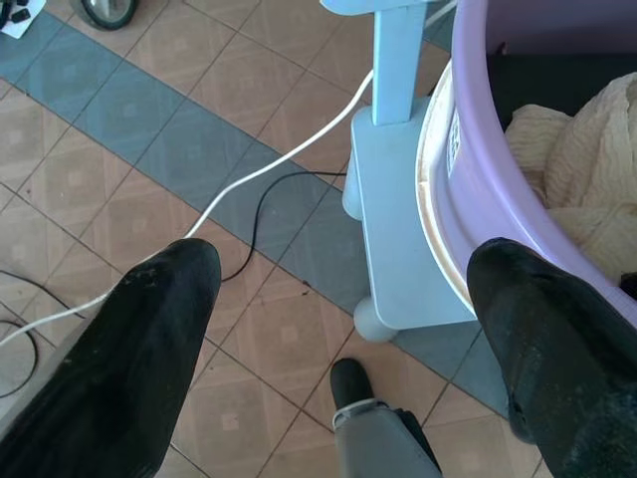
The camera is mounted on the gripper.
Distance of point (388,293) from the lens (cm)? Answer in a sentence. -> Its depth is about 48.1 cm.
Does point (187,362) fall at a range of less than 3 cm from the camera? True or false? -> false
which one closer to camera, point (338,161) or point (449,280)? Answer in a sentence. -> That would be point (449,280).
